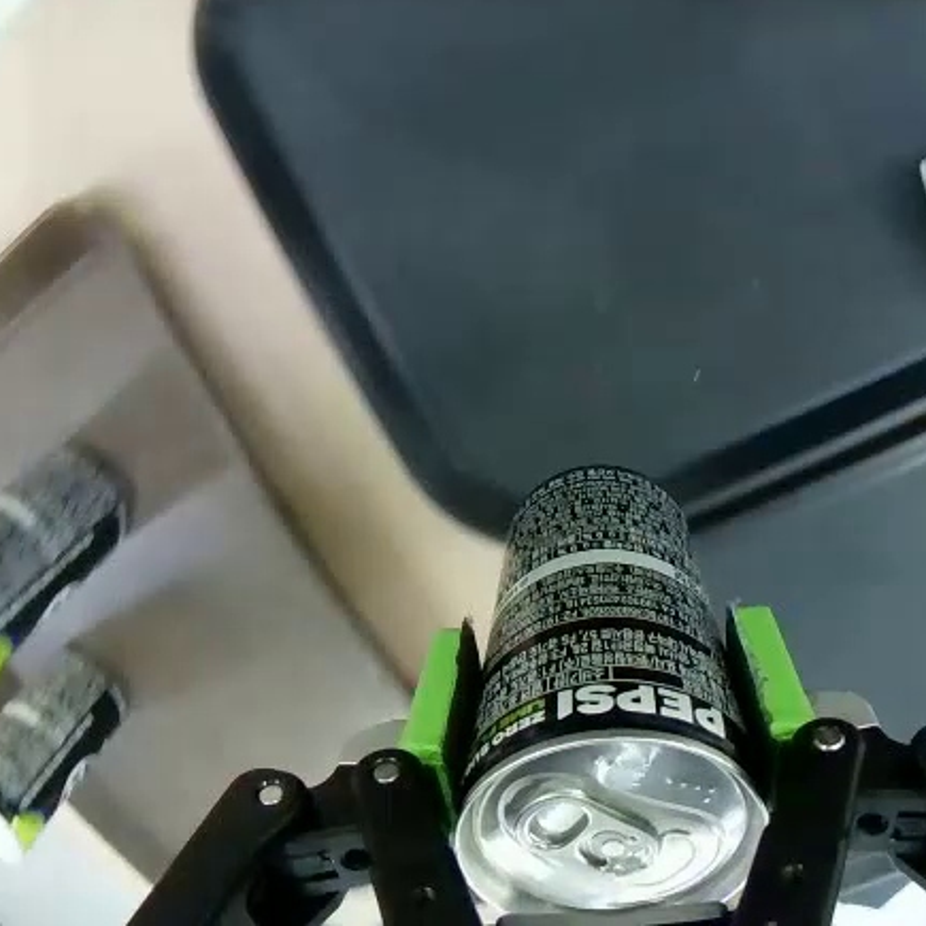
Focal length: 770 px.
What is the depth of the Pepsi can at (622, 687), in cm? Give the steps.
True size ~ 4.1 cm
Endpoints: (479, 692), (728, 685)
Size in pixels = sqrt((728 - 479)**2 + (692 - 685)**2) = 249 px
Distance = focal length * true size / size in pixels = 770 * 4.1 / 249 = 12.7 cm
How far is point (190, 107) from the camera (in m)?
0.235
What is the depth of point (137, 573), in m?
0.316
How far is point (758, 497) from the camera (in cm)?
28.8
